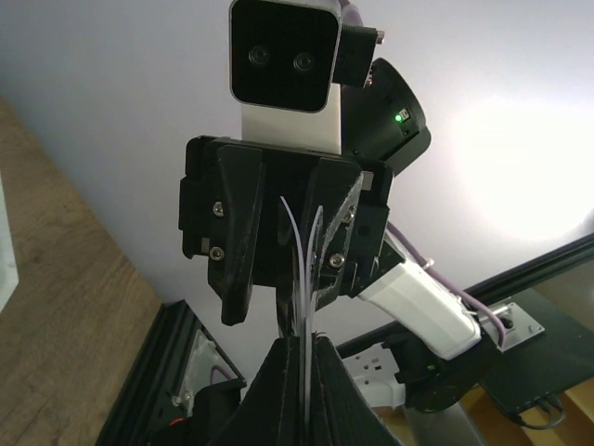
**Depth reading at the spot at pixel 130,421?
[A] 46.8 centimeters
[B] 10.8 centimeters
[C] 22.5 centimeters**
[A] 46.8 centimeters

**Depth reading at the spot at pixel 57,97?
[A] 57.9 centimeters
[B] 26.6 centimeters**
[A] 57.9 centimeters

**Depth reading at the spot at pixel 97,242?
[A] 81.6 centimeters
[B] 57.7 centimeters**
[B] 57.7 centimeters

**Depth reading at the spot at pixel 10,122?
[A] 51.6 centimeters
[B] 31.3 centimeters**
[A] 51.6 centimeters

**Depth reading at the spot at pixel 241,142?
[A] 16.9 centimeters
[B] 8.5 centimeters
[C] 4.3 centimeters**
[A] 16.9 centimeters

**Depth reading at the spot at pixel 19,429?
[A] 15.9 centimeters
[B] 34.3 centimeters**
[B] 34.3 centimeters

